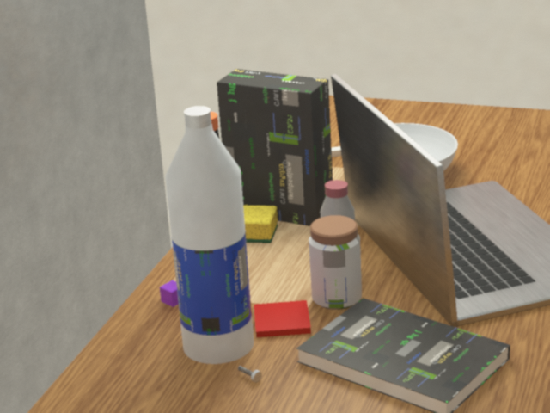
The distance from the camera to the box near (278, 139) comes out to 1.82 meters.
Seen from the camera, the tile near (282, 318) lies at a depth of 1.61 meters.
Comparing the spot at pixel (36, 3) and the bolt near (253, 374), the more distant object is the spot at pixel (36, 3).
